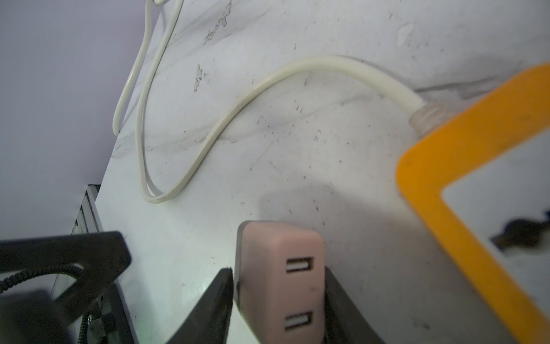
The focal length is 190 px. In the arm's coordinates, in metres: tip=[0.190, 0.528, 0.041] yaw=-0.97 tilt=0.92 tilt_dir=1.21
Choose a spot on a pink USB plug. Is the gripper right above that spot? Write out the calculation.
Pink USB plug: at (279, 259)
Spot straight below the gripper: (269, 277)
Gap right in the image ≈ 0.019 m
Gap up in the image ≈ 0.012 m
Image right, in the arm's axes = (cos(yaw), sin(yaw)) = (cos(-0.97), sin(-0.97)) = (0.565, -0.825)
Image up, in the arm's axes = (-sin(yaw), cos(yaw)) = (0.825, 0.565)
Move = gap right × image right + gap up × image up = 0.019 × (0.565, -0.825) + 0.012 × (0.825, 0.565) = (0.021, -0.009) m
Target = tip + move = (0.190, 0.528) + (0.021, -0.009) = (0.211, 0.519) m
Distance to move = √(0.021² + (-0.009)²) = 0.023 m
Lined up (within 0.02 m)? 0.023 ≥ 0.02, so no
